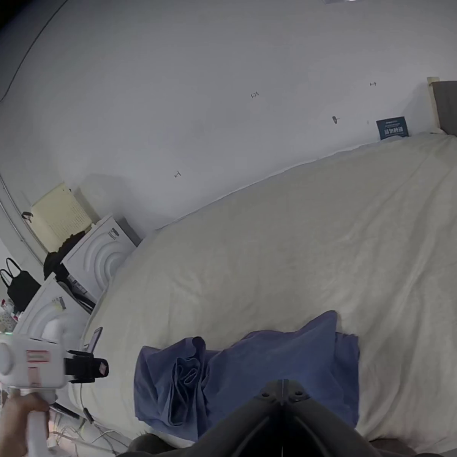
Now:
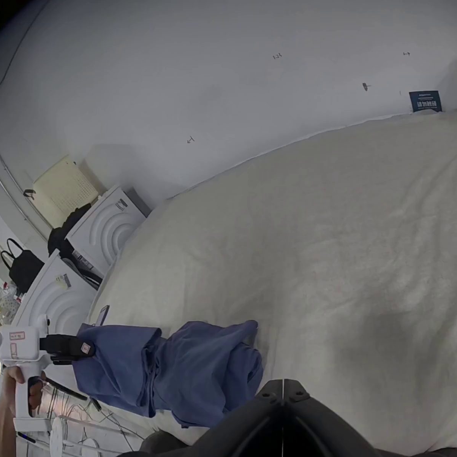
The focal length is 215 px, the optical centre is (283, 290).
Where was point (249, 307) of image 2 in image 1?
[216, 327]
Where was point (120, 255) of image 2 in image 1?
[112, 282]
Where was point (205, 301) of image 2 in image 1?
[185, 321]
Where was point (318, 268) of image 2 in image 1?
[274, 289]
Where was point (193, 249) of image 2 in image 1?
[177, 277]
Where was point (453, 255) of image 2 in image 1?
[387, 270]
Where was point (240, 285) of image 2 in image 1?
[213, 306]
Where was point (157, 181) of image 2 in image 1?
[147, 212]
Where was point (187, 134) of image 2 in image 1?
[174, 168]
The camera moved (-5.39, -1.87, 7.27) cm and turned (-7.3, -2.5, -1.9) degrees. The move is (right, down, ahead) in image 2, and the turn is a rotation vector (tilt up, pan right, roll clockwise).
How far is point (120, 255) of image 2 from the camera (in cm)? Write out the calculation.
In image 1: (112, 282)
Lens distortion: too large to triangulate
Depth by eye ≈ 92.7 cm
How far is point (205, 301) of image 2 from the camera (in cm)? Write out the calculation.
In image 1: (185, 321)
Lens distortion: too large to triangulate
Depth by eye ≈ 40.0 cm
